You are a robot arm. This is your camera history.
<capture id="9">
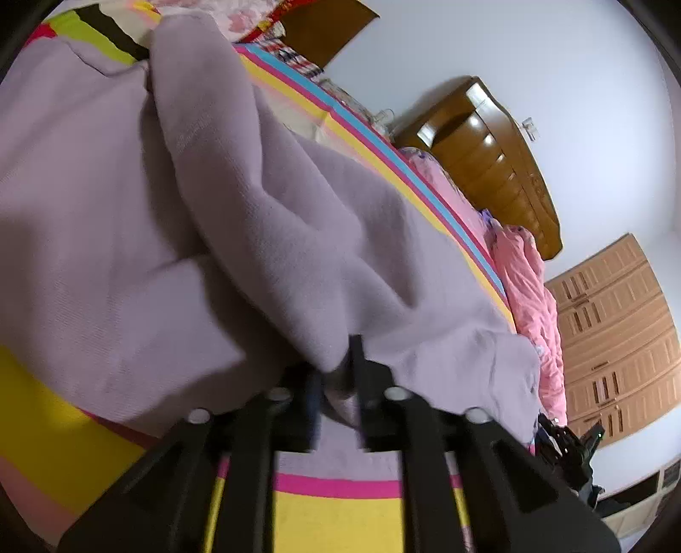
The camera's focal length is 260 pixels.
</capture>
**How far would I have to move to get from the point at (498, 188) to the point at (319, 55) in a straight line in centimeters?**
137.4 centimeters.

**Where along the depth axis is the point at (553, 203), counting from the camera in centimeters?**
156.2 centimeters.

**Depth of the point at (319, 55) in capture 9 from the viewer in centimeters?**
104.4 centimeters.

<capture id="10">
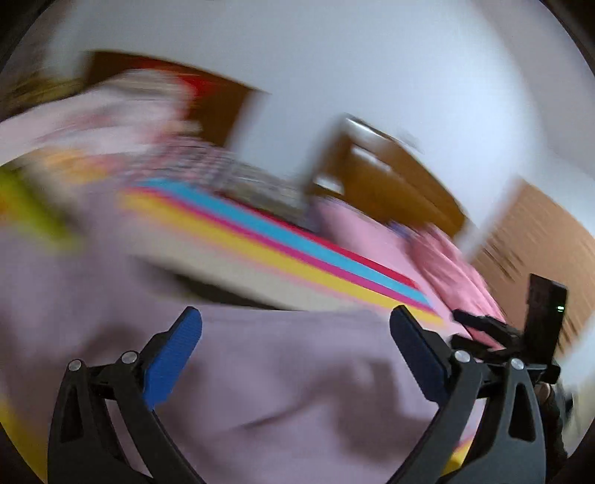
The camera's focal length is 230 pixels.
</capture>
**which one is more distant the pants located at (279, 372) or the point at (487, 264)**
The point at (487, 264).

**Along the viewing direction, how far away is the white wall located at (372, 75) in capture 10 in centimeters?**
121.6 centimeters.

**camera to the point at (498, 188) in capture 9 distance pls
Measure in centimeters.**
143.2 centimeters.

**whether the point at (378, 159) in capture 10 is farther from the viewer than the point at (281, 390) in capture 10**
Yes.

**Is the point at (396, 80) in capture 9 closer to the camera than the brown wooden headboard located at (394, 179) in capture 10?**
Yes.

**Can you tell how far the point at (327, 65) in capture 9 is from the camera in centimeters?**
111.5 centimeters.

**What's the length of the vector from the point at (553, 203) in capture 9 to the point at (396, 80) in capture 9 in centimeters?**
158.0 centimeters.

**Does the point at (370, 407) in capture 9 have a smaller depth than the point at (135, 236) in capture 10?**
Yes.

